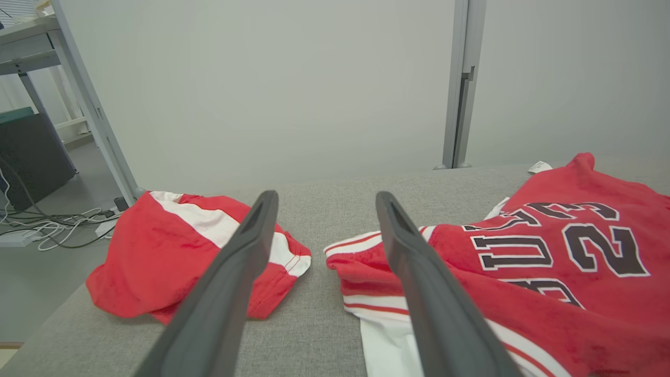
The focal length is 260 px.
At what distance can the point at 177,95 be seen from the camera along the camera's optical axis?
0.68m

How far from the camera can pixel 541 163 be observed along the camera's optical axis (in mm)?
419

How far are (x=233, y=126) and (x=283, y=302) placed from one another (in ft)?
1.99

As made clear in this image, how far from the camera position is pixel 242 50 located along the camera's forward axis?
62.8cm

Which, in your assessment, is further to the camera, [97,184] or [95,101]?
[97,184]

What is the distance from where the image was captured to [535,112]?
2.172 ft

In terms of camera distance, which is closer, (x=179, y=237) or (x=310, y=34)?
(x=179, y=237)

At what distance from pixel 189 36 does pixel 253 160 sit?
349 millimetres

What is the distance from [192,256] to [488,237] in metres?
0.29

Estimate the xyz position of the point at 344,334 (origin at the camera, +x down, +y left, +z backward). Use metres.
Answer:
(0.120, -0.008, -0.199)

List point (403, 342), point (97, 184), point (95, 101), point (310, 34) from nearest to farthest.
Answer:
point (403, 342) < point (310, 34) < point (95, 101) < point (97, 184)

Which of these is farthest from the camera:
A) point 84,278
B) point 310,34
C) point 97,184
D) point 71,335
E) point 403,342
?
point 97,184

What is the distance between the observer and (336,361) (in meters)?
0.18

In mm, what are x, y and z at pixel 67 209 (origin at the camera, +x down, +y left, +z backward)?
(140, 1368, -1244)

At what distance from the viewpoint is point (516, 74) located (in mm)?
623

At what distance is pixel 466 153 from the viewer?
0.73m

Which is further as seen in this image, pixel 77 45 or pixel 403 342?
pixel 77 45

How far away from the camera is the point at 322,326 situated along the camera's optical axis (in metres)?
0.21

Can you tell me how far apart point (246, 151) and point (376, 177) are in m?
0.46

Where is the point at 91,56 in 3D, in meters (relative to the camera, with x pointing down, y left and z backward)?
(-0.333, 0.644, -0.643)

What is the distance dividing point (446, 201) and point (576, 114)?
622 mm

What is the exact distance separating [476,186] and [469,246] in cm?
19.8

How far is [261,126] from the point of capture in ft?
2.35
